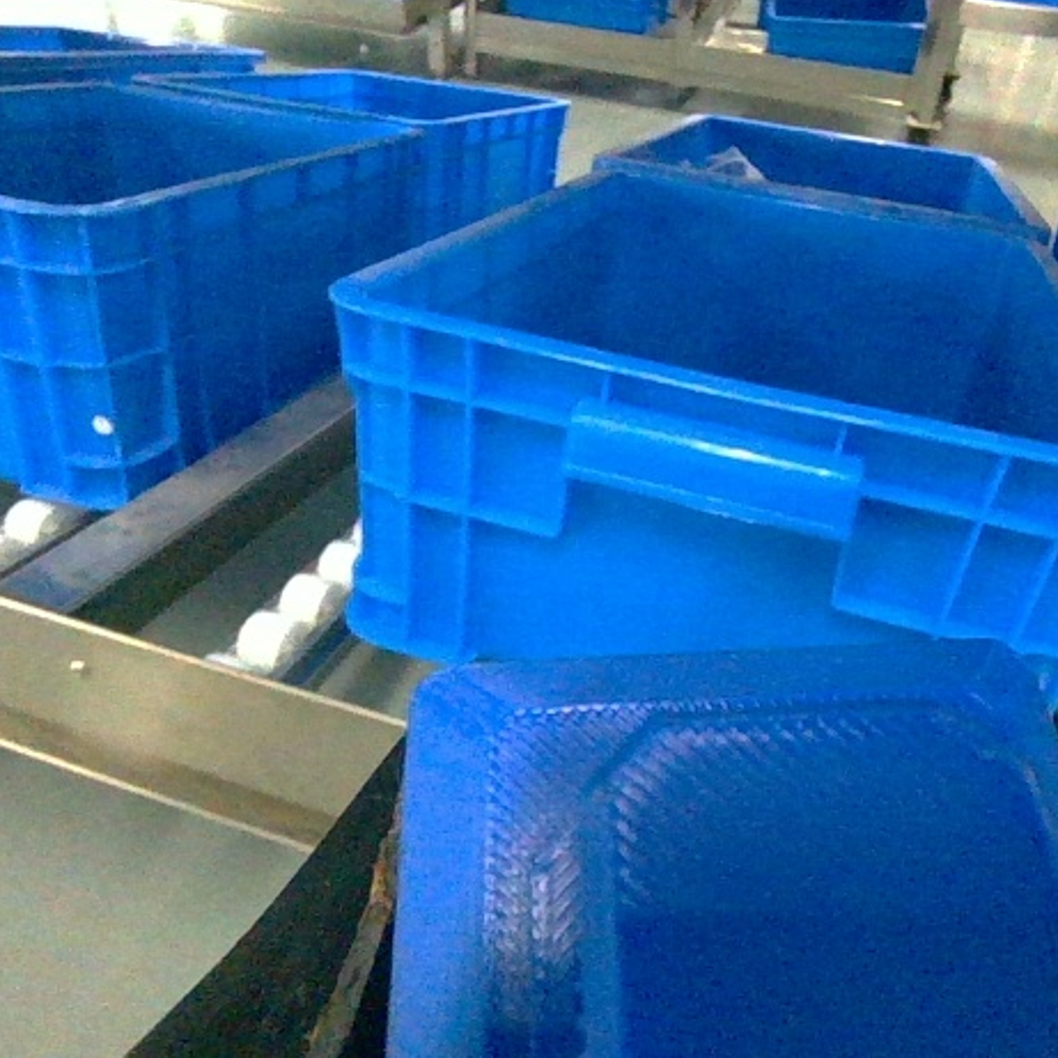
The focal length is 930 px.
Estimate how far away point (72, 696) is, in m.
0.415
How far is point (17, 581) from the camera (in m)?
0.410
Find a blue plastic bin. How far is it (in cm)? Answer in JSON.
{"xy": [827, 168], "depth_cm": 103.9}
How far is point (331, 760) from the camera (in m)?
0.383
